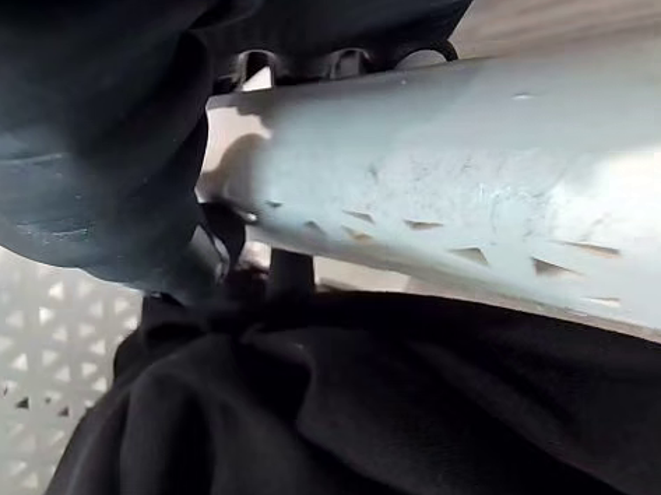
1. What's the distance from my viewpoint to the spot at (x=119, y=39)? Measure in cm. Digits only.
4.3
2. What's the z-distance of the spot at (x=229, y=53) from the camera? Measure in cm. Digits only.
7.3
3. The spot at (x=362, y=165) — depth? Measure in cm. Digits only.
8.0
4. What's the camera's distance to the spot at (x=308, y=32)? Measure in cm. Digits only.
6.7
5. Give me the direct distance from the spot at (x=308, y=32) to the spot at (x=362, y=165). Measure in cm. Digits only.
2.5
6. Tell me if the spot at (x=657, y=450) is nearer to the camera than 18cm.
Yep
